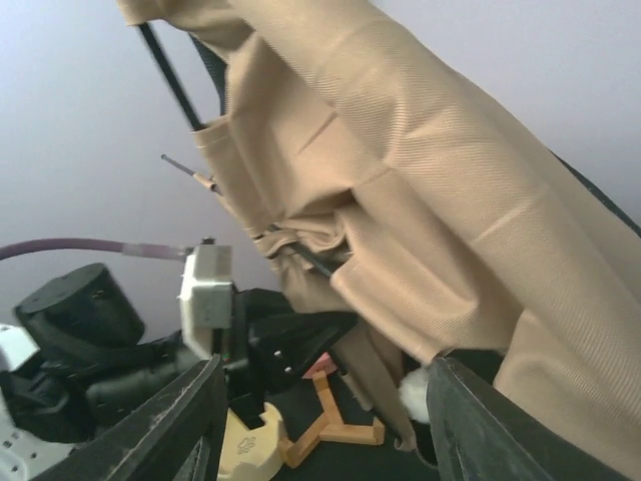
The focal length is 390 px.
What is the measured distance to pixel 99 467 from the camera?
2.02 inches

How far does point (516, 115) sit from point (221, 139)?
0.580 metres

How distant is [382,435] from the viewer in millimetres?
562

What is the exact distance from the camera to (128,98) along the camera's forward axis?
64.3 centimetres

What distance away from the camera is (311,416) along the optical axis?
2.050 feet

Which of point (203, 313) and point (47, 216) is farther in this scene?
point (47, 216)

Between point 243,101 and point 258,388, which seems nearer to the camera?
point 243,101

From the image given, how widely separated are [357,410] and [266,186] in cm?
49.9

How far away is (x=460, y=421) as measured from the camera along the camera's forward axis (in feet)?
0.246

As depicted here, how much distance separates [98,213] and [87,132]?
13.6 cm

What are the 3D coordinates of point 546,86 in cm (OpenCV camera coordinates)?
(34.0, -22.9, 57.4)

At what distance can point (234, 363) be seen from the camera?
0.831 ft

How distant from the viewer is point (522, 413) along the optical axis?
0.209 feet

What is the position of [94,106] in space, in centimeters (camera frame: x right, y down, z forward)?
(-35.5, -21.6, 62.1)

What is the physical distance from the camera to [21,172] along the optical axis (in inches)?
23.51

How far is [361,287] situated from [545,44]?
0.558 metres

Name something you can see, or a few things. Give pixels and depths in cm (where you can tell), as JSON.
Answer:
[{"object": "cream block", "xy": [245, 451], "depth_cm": 55.9}, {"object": "hanging canvas", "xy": [451, 220]}]

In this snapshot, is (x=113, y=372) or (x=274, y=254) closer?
(x=274, y=254)
